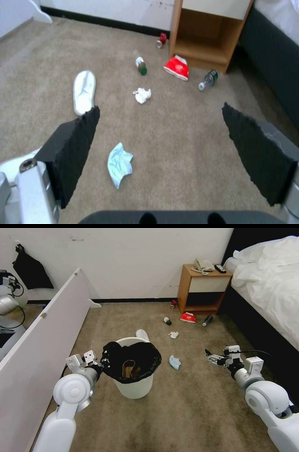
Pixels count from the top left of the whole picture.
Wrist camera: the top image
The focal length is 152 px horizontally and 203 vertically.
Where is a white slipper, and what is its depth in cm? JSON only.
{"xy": [84, 91], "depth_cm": 74.6}
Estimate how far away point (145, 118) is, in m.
0.73
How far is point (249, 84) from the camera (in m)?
1.01
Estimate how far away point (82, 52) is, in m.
0.99
